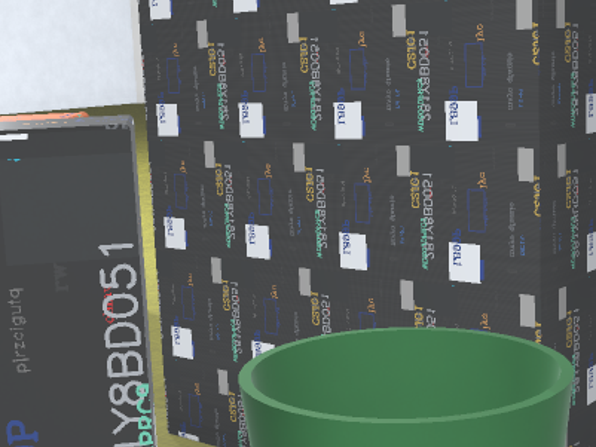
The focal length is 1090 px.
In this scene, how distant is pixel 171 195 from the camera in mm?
510

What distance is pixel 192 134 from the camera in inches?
19.47

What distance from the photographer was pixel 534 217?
0.386 meters

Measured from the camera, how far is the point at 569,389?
9.87 inches

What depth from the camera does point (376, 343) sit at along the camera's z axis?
0.304 metres

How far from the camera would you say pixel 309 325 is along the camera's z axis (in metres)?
0.464
